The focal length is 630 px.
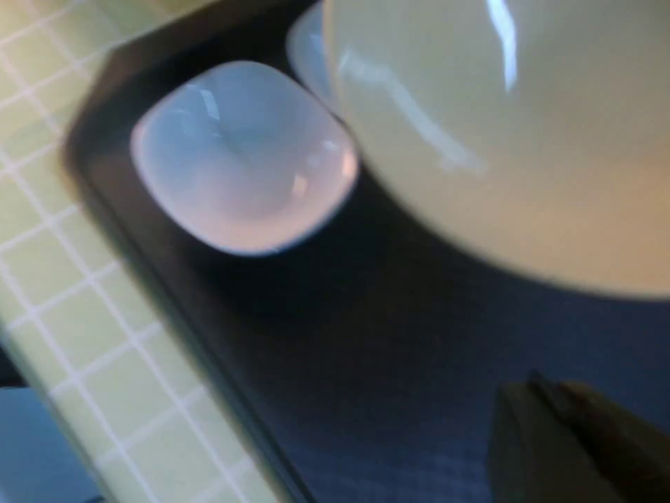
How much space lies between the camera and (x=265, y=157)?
42.8 cm

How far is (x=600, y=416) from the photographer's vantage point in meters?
0.10

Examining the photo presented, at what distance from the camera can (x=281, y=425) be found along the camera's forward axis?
0.37 m

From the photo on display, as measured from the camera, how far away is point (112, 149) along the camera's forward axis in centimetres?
42.9

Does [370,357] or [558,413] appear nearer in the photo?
[558,413]

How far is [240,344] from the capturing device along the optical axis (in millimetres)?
385

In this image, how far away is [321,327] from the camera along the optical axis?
0.40m

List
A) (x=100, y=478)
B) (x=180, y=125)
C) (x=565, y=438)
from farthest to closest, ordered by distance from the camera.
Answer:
(x=180, y=125) > (x=100, y=478) > (x=565, y=438)

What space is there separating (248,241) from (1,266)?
0.511ft

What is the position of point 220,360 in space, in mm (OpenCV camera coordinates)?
(-69, 66, 380)

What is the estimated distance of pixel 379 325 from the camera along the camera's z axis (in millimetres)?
402

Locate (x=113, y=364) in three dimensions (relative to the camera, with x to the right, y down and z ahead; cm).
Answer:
(-13.3, 6.8, 37.5)

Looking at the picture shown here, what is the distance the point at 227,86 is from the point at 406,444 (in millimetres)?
259

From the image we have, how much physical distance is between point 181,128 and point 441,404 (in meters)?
0.25

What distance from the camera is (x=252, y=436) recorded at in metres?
0.37

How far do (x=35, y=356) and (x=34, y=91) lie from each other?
0.632 feet

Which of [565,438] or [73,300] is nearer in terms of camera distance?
[565,438]
